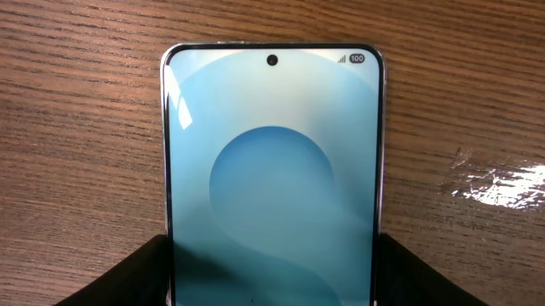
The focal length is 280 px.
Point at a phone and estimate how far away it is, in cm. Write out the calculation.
Location: (273, 104)
Edges: (165, 173), (381, 173)
Apparent span = 381 - 165 = 216 px
Physical span: about 7.0 cm
Distance from the camera = focal length * physical span / apparent span = 280 * 7.0 / 216 = 9.1 cm
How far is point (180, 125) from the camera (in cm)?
8.7
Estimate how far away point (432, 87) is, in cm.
9.6
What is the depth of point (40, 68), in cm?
9.6
